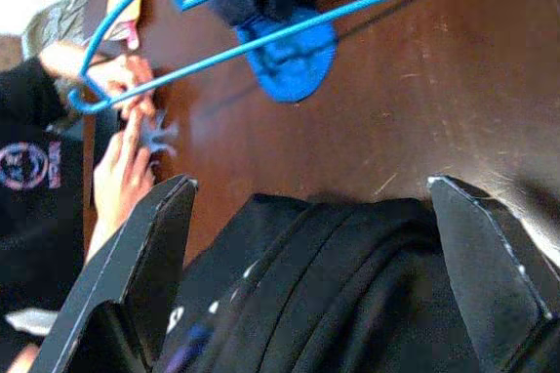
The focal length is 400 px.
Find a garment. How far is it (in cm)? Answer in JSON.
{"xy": [23, 172], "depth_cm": 62.7}
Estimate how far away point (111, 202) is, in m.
0.451
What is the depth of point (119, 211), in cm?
45.1
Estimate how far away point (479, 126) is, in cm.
23.3
